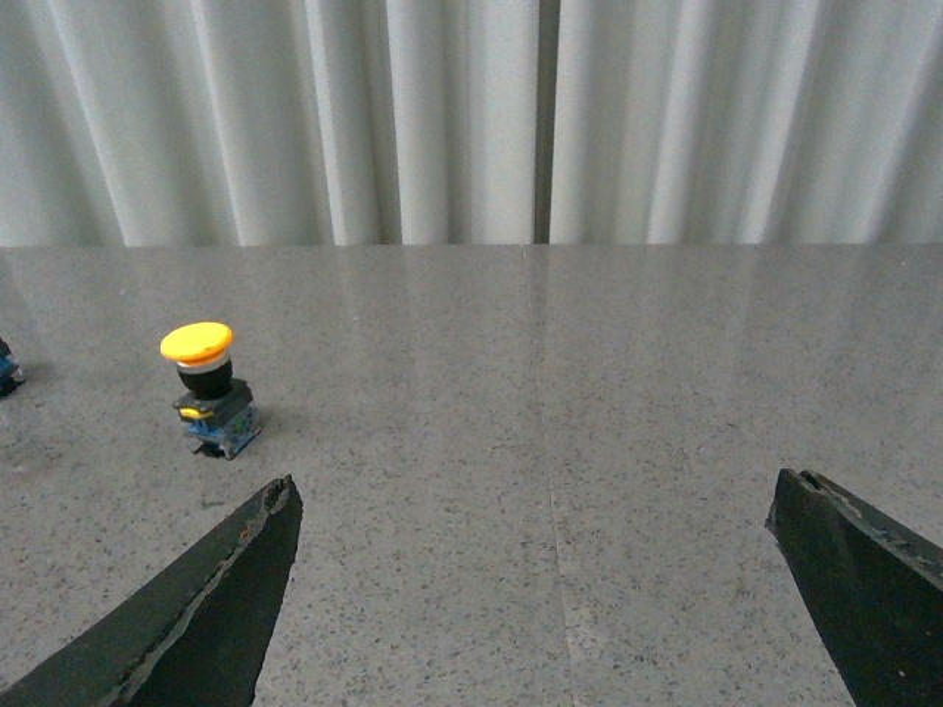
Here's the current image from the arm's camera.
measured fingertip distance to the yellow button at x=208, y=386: 11.0 in
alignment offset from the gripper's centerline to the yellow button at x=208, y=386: left 6.2 in / down 4.3 in
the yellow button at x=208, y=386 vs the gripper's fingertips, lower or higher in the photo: higher
